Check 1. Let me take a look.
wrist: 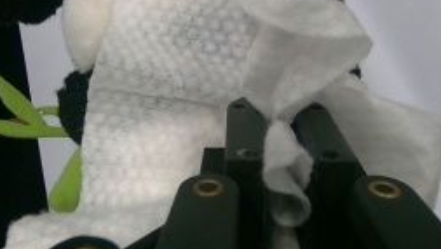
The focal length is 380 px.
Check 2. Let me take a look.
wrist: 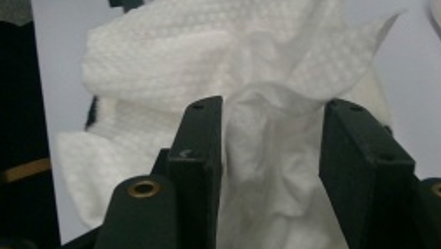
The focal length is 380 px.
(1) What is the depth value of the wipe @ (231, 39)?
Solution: 12.1 centimetres
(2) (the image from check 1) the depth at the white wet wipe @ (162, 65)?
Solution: 9.9 centimetres
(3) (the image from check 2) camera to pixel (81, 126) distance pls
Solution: 26.1 centimetres
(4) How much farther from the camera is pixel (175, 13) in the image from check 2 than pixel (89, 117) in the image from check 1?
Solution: 2.5 centimetres
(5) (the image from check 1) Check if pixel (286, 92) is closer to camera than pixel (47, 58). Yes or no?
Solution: yes
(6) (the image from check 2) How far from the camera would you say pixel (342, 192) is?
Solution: 8.5 centimetres
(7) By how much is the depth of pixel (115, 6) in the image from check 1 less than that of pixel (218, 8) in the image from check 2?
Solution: 2.5 centimetres
